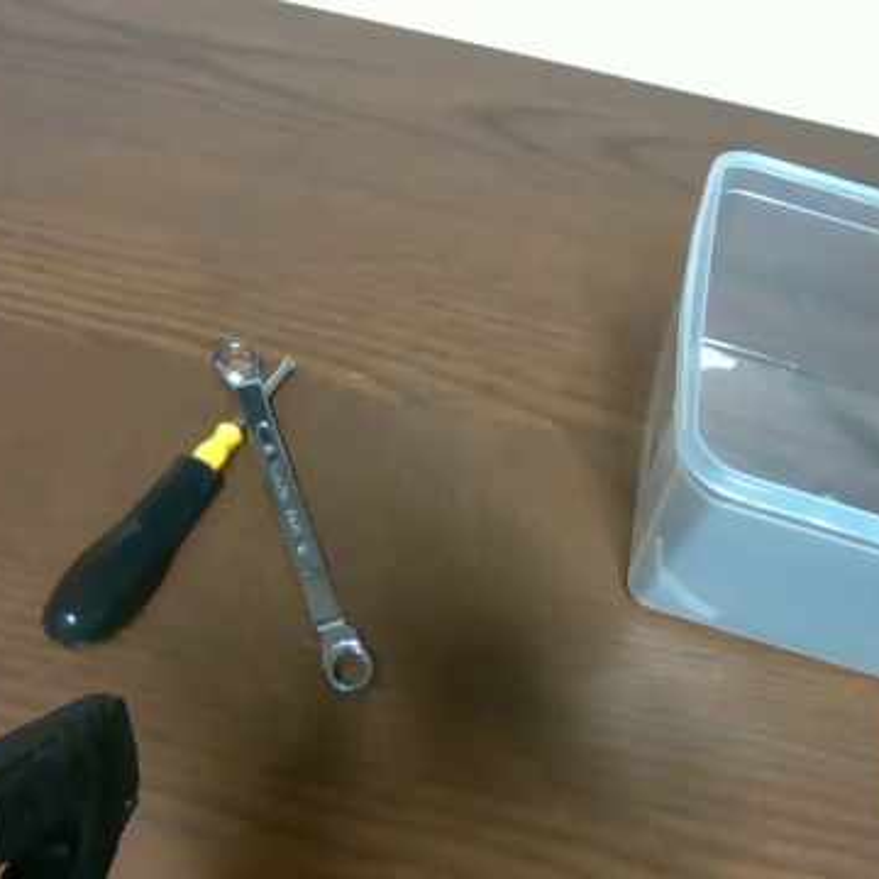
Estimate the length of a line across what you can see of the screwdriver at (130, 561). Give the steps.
True size ≈ 8.3 cm
Endpoints: (53, 639), (222, 470)
Apparent size = sqrt((222 - 53)^2 + (639 - 470)^2) = 239 px
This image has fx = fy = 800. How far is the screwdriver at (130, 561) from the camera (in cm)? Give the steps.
Distance = focal length * true size / apparent size = 800 * 8.3 / 239 = 27.8 cm
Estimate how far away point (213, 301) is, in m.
0.382
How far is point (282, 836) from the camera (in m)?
0.237
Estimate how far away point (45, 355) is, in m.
0.344
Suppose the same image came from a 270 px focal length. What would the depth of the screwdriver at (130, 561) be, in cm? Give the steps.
Distance = focal length * true size / apparent size = 270 * 8.3 / 239 = 9.4 cm
